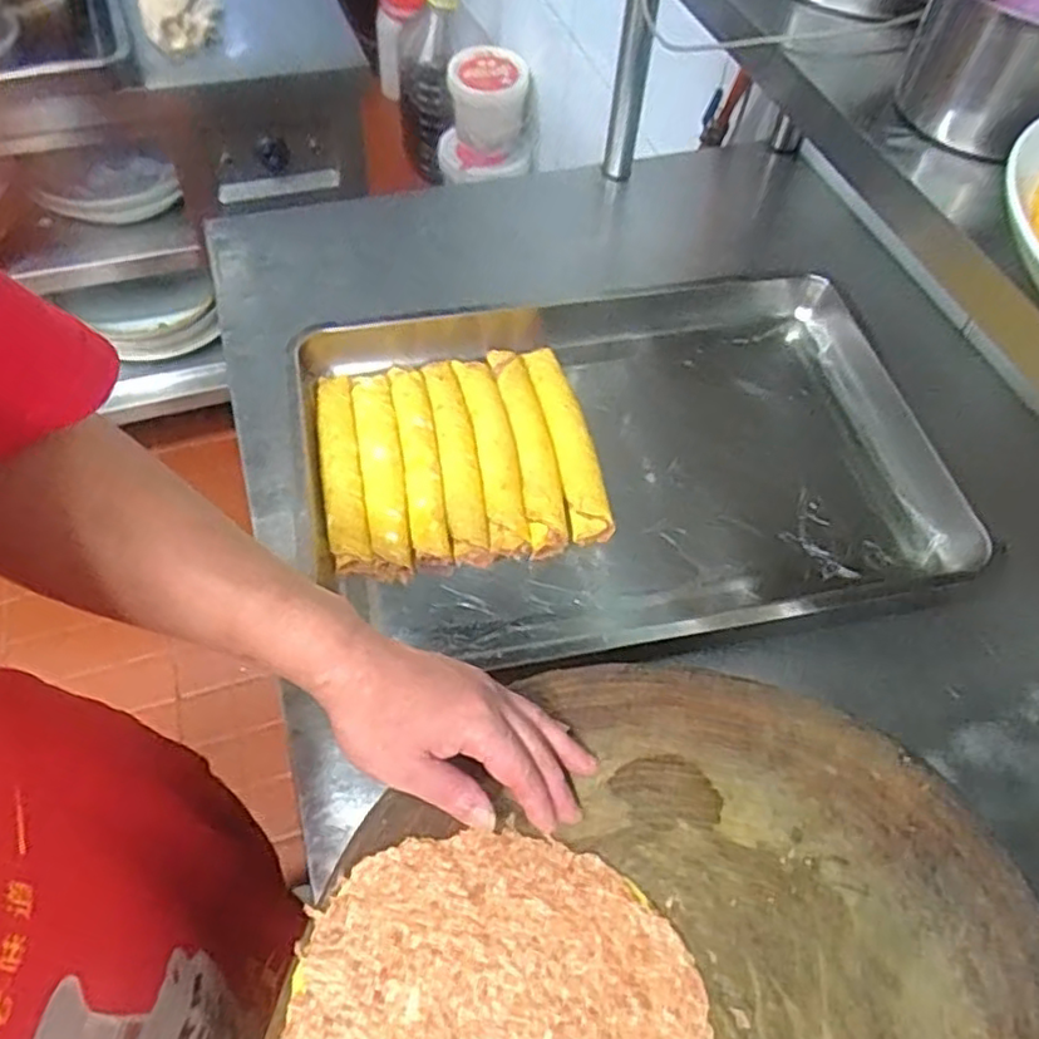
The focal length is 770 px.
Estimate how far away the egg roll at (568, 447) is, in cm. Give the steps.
Opposite edges: (543, 348), (596, 542)
True span ≈ 19.4 cm
Apparent span = sqrt((596 - 543)^2 + (542 - 348)^2) = 201 px
Depth = focal length * true span / apparent span = 770 * 19.4 / 201 = 74.3 cm
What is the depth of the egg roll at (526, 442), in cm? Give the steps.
Opposite edges: (508, 350), (554, 553)
True span ≈ 19.8 cm
Apparent span = sqrt((554 - 508)^2 + (553 - 350)^2) = 208 px
Depth = focal length * true span / apparent span = 770 * 19.8 / 208 = 73.3 cm
